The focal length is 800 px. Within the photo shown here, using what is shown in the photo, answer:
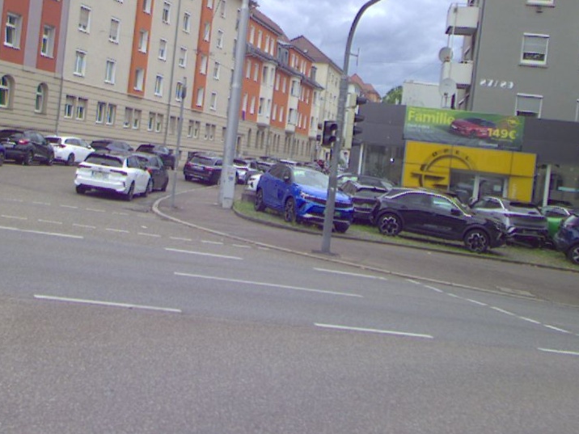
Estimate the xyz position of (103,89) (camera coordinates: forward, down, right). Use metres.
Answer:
(51.73, -8.15, -12.36)

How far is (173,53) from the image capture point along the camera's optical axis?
2421 inches

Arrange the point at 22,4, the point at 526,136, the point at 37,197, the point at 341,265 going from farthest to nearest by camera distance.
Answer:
the point at 22,4, the point at 526,136, the point at 37,197, the point at 341,265

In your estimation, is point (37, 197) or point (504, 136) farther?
point (504, 136)

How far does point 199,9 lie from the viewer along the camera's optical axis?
65.2 meters

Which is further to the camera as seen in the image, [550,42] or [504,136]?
[550,42]

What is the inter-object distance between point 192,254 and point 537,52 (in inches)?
1156

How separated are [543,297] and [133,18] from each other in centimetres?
4265

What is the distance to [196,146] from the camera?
68.3 metres

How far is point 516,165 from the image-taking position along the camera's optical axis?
35.3 meters

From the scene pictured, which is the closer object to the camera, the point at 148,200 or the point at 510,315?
the point at 510,315

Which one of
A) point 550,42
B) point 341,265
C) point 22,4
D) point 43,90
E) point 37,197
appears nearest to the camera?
point 341,265

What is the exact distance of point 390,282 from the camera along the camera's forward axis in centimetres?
1587

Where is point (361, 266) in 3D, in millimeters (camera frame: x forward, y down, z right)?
(17691, 1014, 1513)

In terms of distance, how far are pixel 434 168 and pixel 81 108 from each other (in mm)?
24720

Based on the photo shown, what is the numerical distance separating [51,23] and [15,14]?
3.29 m

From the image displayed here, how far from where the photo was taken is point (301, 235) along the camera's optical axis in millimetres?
21509

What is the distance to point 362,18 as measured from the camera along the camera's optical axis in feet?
58.4

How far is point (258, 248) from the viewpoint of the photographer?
1815 cm

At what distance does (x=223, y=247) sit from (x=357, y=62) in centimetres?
539

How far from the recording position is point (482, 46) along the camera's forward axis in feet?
130

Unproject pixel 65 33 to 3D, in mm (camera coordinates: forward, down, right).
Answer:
(46406, -10626, -13538)

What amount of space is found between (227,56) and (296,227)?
5297 centimetres
